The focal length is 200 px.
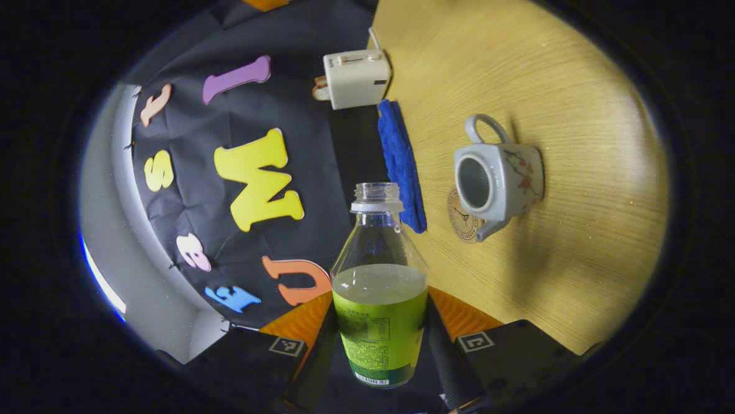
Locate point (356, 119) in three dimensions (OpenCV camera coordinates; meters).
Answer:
(-0.036, -0.297, 0.542)

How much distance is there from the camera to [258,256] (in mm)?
620

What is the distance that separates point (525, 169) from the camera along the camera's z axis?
0.095 meters

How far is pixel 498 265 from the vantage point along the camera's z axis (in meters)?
0.177

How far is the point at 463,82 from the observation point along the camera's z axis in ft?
0.507

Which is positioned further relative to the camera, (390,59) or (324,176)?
(324,176)

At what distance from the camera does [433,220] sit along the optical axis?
355mm

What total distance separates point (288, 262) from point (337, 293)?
1.999ft

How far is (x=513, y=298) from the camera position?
0.487ft

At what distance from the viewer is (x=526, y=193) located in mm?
99

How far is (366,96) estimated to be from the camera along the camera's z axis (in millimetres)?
421

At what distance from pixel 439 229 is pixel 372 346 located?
0.906ft

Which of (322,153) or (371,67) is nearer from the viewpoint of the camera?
(371,67)

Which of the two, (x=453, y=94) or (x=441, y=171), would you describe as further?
(x=441, y=171)

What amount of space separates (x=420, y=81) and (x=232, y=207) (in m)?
0.668

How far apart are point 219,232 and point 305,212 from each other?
375 millimetres

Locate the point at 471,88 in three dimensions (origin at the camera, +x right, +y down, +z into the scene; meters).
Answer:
(0.104, -0.138, 0.148)
